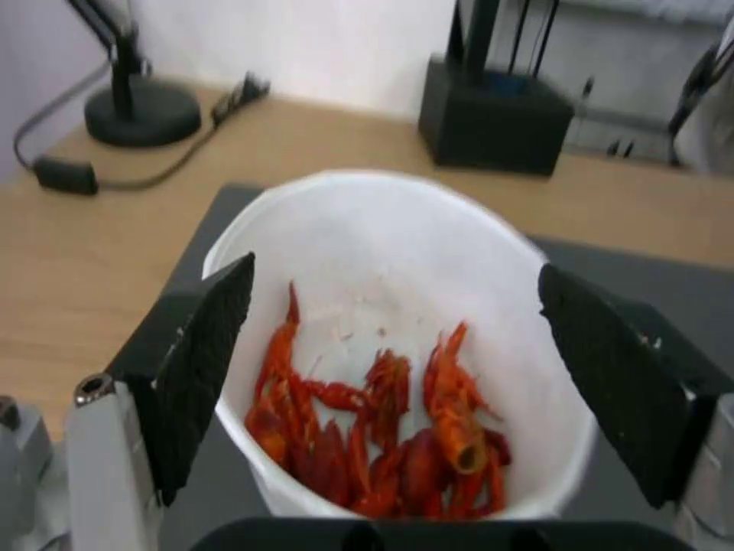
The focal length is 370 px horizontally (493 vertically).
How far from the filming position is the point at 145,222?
42.2cm

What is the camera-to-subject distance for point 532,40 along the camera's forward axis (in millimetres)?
2486

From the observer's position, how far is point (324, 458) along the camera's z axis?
0.228 metres

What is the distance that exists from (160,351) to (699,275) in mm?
620

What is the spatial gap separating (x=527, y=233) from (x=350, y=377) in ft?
1.068

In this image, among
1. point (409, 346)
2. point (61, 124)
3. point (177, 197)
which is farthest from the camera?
point (61, 124)

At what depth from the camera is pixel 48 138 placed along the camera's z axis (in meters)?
0.679

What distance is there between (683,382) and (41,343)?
405 millimetres

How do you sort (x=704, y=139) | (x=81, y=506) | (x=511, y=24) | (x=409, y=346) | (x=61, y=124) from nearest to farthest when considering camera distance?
(x=81, y=506) < (x=409, y=346) < (x=61, y=124) < (x=704, y=139) < (x=511, y=24)

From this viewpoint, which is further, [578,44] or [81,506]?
[578,44]

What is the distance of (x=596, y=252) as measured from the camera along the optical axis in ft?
1.565

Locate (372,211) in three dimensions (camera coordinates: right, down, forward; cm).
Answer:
(0.9, -4.4, 32.4)

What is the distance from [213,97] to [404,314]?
20.39 inches

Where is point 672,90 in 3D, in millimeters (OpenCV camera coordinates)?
(2252, -1026, 2659)

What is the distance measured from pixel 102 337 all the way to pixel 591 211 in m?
0.636

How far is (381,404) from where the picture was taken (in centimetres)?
27.3

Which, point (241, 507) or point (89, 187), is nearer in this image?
point (241, 507)

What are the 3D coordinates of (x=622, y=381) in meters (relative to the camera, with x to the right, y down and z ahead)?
(0.063, 0.018, 0.089)

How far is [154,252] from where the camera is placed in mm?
389

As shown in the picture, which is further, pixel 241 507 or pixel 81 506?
pixel 241 507

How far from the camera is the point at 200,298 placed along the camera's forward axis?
0.095 meters

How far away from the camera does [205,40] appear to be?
2.109ft

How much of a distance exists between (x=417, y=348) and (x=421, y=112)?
441 millimetres
